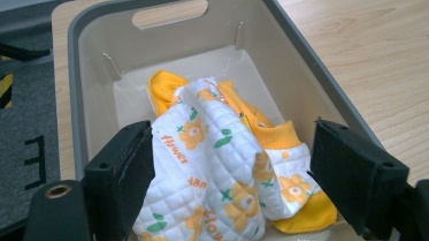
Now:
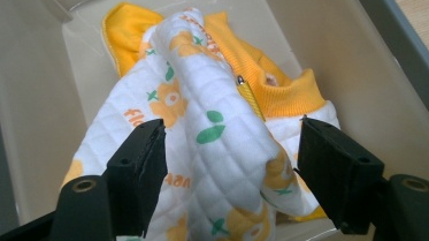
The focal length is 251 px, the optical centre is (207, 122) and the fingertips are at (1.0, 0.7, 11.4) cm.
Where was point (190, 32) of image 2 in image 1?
[210, 89]
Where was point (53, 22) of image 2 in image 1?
[109, 80]
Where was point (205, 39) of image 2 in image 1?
[219, 95]
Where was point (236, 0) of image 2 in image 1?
[239, 75]
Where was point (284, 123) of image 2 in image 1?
[271, 153]
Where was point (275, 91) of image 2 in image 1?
[265, 130]
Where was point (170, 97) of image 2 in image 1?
[193, 130]
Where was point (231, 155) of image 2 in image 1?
[235, 150]
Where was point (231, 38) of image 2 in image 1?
[236, 97]
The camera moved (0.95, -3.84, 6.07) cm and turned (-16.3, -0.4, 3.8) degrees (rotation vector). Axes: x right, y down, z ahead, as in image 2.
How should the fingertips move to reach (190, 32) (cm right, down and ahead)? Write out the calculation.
In image 1: (210, 89)
Lens distortion: small
Without the rotation = (210, 89) rotated by (16.3, 0.4, -3.8) degrees = (207, 11)
Parallax in y = 11 - 32 = -21 px
Pixels from centre = 11 - 122 = -111 px
Depth = (focal length * move down - pixels from centre * move ahead) / parallax = (251 * (-3.84) - (-111) * 6.07) / (-21) = (-963.84 - (-673.77)) / (-21) = -290.07 / (-21) = 13.8 cm
Right of the camera = (x - centre x) * depth / focal length = (190 - 207) * 13.8 / 251 = -0.9 cm
Down from the camera = (y - centre y) * depth / focal length = (32 - 122) * 13.8 / 251 = -4.9 cm
From the fingertips = (right, down, depth) - fingertips = (-0.9, -4.9, 13.8) - (1.0, 0.7, 11.4) = (-1.9, -5.6, 2.4) cm
Would the fingertips close on that exact spot? no
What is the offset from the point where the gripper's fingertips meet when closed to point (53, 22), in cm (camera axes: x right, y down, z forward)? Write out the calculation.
In image 1: (109, 80)
Lens distortion: small
Without the rotation = (109, 80) rotated by (16.3, 0.4, -3.8) degrees = (97, 8)
Parallax in x = 97 - 53 = 44 px
Pixels from centre = 97 - 207 = -110 px
Depth = (focal length * move right - pixels from centre * move ahead) / parallax = (251 * 0.95 - (-110) * 6.07) / 44 = (238.45 - (-667.7)) / 44 = 906.15 / 44 = 20.6 cm
Right of the camera ≈ -12.8 cm
Down from the camera ≈ -8.3 cm
From the fingertips = (right, down, depth) - fingertips = (-12.8, -8.3, 20.6) - (1.0, 0.7, 11.4) = (-13.8, -9.0, 9.2) cm
Would the fingertips close on that exact spot? no
